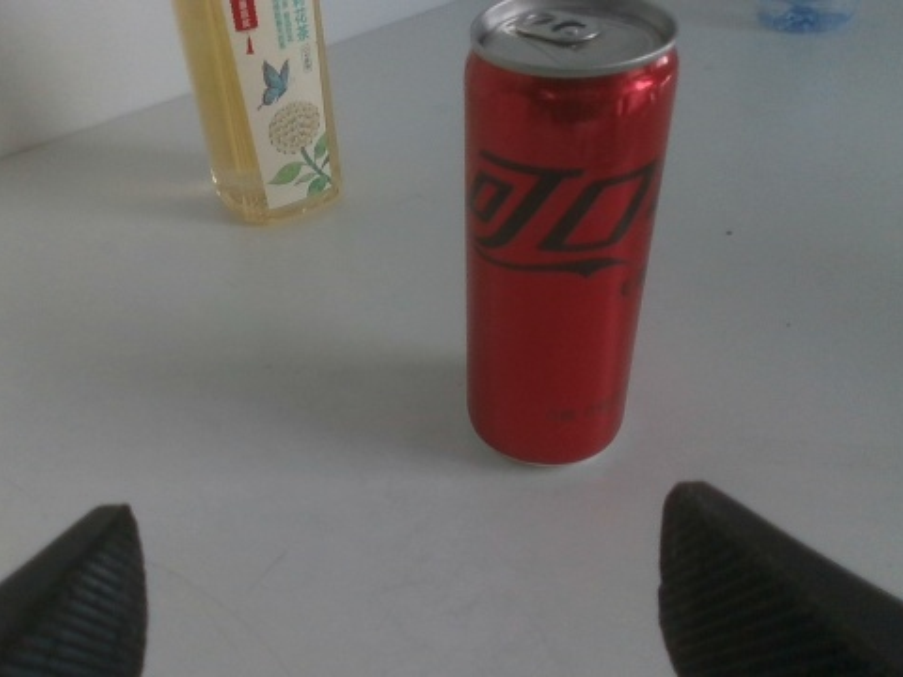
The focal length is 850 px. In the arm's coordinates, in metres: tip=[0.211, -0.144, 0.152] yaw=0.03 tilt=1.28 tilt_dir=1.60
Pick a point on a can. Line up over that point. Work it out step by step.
Can: pixel (570, 74)
Going straight down, the gripper lands: below the picture
Gap right in the picture: about 0.044 m
Gap up in the picture: about 0.121 m
Picture right, in the arm's axes = (cos(yaw), sin(yaw)) = (cos(0.03), sin(0.03)) = (1.000, 0.030)
Picture up, in the arm's axes = (-sin(yaw), cos(yaw)) = (-0.030, 1.000)
Move = gap right * picture right + gap up * picture up = 0.044 * (1.000, 0.030) + 0.121 * (-0.030, 1.000) = (0.040, 0.122) m
Target = tip + move = (0.211, -0.144) + (0.040, 0.122) = (0.251, -0.022) m
Distance to move = sqrt(0.040^2 + 0.122^2) = 0.128 m
Already lined up (within 0.02 m)? 0.128 >= 0.02, so no
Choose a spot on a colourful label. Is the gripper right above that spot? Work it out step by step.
Colourful label: pixel (273, 29)
Going straight down, the gripper lands: below the picture
Gap right in the picture: about -0.050 m
Gap up in the picture: about 0.320 m
Picture right, in the arm's axes = (cos(yaw), sin(yaw)) = (cos(0.03), sin(0.03)) = (1.000, 0.030)
Picture up, in the arm's axes = (-sin(yaw), cos(yaw)) = (-0.030, 1.000)
Move = gap right * picture right + gap up * picture up = -0.050 * (1.000, 0.030) + 0.320 * (-0.030, 1.000) = (-0.060, 0.319) m
Target = tip + move = (0.211, -0.144) + (-0.060, 0.319) = (0.151, 0.175) m
Distance to move = sqrt((-0.060)^2 + 0.319^2) = 0.325 m
Lined up (within 0.02 m)? 0.325 >= 0.02, so no
